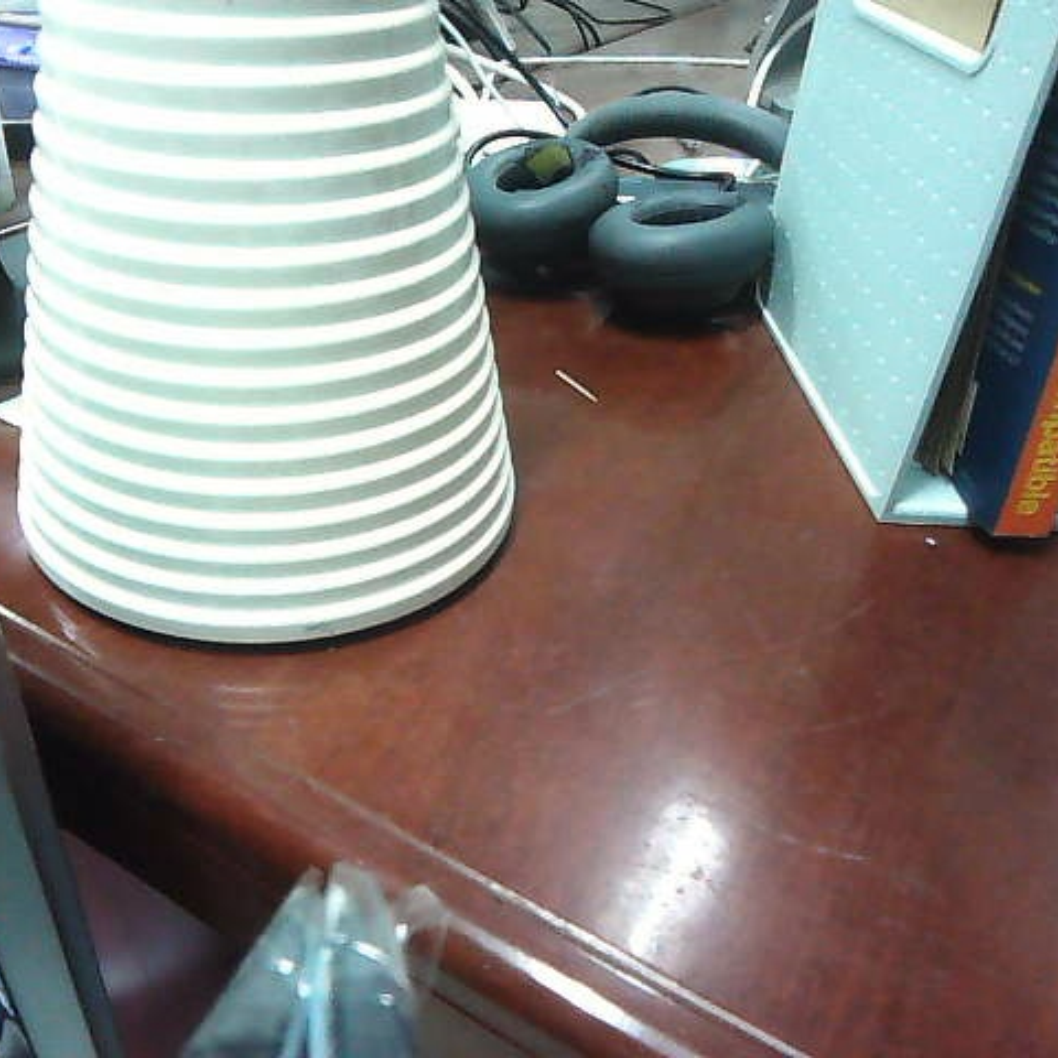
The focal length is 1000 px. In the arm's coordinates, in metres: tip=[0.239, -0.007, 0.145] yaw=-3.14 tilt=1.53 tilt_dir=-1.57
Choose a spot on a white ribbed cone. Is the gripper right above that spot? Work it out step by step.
White ribbed cone: at (265, 331)
Where the gripper would land: below the image
Gap right in the image ≈ -0.035 m
Gap up in the image ≈ 0.206 m
Image right, in the arm's axes = (cos(yaw), sin(yaw)) = (cos(-3.14), sin(-3.14)) = (-1.000, -0.002)
Image up, in the arm's axes = (-sin(yaw), cos(yaw)) = (0.002, -1.000)
Move = gap right × image right + gap up × image up = -0.035 × (-1.000, -0.002) + 0.206 × (0.002, -1.000) = (0.035, -0.206) m
New position = tip + move = (0.239, -0.007) + (0.035, -0.206) = (0.274, -0.213) m
Length of the move = √(0.035² + (-0.206)²) = 0.209 m
Lined up (within 0.02 m)? 0.209 ≥ 0.02, so no
